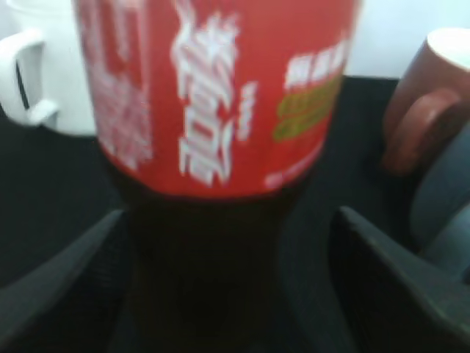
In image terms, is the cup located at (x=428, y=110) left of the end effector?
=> no
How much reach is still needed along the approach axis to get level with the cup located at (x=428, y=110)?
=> roughly 99 millimeters
